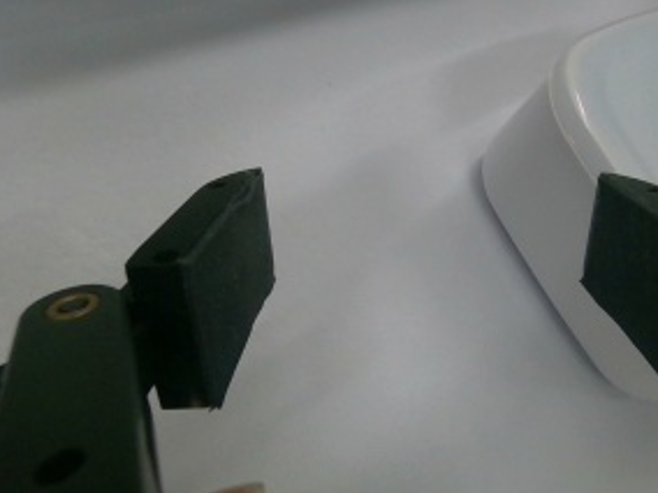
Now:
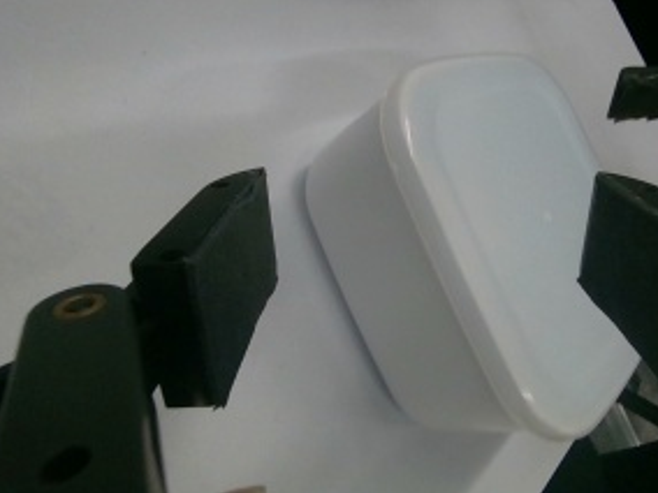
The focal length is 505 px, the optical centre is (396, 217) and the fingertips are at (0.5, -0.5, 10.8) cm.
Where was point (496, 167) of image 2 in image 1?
out of view
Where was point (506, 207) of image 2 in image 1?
out of view
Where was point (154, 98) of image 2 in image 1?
[344, 121]
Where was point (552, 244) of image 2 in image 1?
out of view
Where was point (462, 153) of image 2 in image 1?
[638, 115]
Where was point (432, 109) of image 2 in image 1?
[601, 77]
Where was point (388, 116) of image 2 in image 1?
[557, 93]
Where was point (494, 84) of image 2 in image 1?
out of view
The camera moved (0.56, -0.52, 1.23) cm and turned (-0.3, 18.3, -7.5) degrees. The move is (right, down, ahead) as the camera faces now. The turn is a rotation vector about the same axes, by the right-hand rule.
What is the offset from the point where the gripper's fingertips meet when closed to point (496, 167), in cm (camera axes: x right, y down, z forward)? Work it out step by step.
Same point in image 1: out of view, so can't triangulate
Depth by eye ≈ 16.5 cm
Right of the camera = (x − centre x) × depth ÷ focal length = (496 − 396) × 16.5 ÷ 505 = 3.3 cm
Down from the camera = (y − centre y) × depth ÷ focal length = (167 − 217) × 16.5 ÷ 505 = -1.6 cm
From the fingertips = (right, down, depth) − fingertips = (3.3, -1.6, 16.5) − (0.5, -0.5, 10.8) = (2.8, -1.1, 5.7) cm
If I closed now, would that point be between the fingertips? no
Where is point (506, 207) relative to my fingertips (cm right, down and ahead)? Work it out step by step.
Same point in image 1: out of view, so can't triangulate
Depth by eye ≈ 16.2 cm
Right of the camera = (x − centre x) × depth ÷ focal length = (506 − 396) × 16.2 ÷ 505 = 3.5 cm
Down from the camera = (y − centre y) × depth ÷ focal length = (207 − 217) × 16.2 ÷ 505 = -0.3 cm
From the fingertips = (right, down, depth) − fingertips = (3.5, -0.3, 16.2) − (0.5, -0.5, 10.8) = (3.0, 0.2, 5.4) cm
If I closed now, would that point be between the fingertips? no
